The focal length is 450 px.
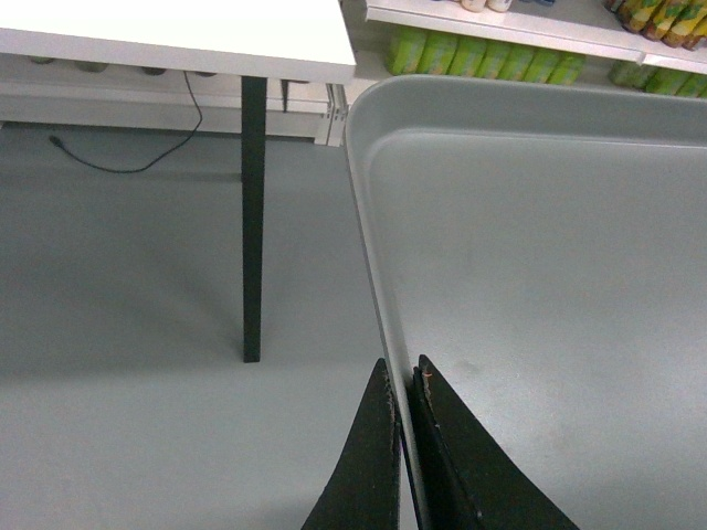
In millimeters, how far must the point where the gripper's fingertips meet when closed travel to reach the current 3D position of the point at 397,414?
20

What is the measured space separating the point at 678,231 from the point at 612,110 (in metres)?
0.050

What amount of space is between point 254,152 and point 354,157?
59.4 cm

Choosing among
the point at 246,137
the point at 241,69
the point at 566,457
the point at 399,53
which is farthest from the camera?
the point at 399,53

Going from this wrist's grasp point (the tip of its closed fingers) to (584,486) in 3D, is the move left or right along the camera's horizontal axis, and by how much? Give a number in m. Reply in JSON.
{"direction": "right", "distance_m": 0.041}

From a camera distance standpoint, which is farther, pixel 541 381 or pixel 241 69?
pixel 241 69

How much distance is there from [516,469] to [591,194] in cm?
11.7

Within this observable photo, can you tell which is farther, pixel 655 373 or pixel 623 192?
pixel 623 192

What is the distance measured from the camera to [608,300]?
0.419 feet

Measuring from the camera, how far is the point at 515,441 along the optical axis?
0.100 meters

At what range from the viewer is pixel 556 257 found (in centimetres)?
13.2

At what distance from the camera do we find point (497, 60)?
1456 mm

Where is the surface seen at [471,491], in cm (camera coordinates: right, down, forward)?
(1.6, 3.2, 6.4)

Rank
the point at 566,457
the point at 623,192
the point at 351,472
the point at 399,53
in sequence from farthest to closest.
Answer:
the point at 399,53, the point at 623,192, the point at 566,457, the point at 351,472

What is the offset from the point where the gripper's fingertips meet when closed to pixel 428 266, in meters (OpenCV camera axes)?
(0.009, -0.025, 0.023)

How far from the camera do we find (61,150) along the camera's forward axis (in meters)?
1.205

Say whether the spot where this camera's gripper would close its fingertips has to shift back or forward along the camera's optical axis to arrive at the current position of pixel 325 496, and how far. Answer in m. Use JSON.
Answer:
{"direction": "back", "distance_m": 0.037}

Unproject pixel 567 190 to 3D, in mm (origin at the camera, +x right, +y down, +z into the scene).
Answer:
(69, -28, 151)

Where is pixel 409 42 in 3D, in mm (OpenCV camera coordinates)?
(142, -706, 1353)

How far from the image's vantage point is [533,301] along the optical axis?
0.121 m

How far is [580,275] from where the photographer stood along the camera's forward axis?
0.428ft

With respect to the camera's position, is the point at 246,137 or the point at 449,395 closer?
the point at 449,395

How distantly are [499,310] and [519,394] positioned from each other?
0.075ft

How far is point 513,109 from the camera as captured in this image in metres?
0.154

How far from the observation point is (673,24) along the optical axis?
54.57 inches

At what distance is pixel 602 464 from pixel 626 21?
5.761 feet
